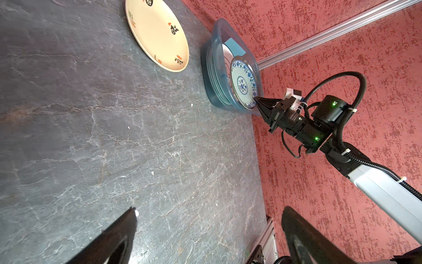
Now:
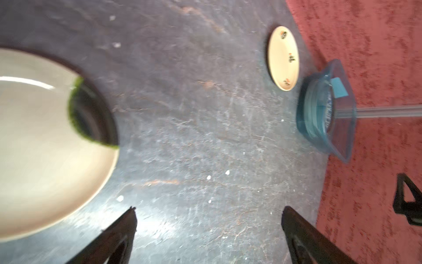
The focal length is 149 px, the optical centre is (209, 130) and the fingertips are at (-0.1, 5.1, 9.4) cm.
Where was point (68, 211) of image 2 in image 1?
out of view
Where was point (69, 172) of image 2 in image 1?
out of view
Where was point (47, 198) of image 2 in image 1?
out of view
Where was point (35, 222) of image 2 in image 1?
out of view
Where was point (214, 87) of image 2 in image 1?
[37, 116]
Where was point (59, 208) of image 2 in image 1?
out of view
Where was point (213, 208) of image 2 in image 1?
out of view
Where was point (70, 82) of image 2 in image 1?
out of view
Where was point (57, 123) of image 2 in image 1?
out of view
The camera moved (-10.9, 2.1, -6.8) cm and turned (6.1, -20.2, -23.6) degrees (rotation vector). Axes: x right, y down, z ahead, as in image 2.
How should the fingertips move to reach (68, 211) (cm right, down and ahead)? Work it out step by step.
In image 1: out of view, so can't triangulate
Depth ≈ 15.3 cm
Right of the camera ≈ -14.6 cm
Down from the camera ≈ 7.7 cm
From the fingertips = (right, down, depth) − fingertips = (-14.6, 7.7, 15.3) − (-0.1, 5.1, 9.4) = (-14.5, 2.6, 5.9) cm
Between the fingers? no
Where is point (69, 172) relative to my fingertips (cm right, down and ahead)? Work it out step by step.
In image 1: out of view, so can't triangulate
Depth ≈ 16.1 cm
Right of the camera ≈ -15.2 cm
Down from the camera ≈ 4.2 cm
From the fingertips = (right, down, depth) − fingertips = (-15.2, 4.2, 16.1) − (-0.1, 5.1, 9.4) = (-15.1, -0.9, 6.7) cm
Between the fingers? no
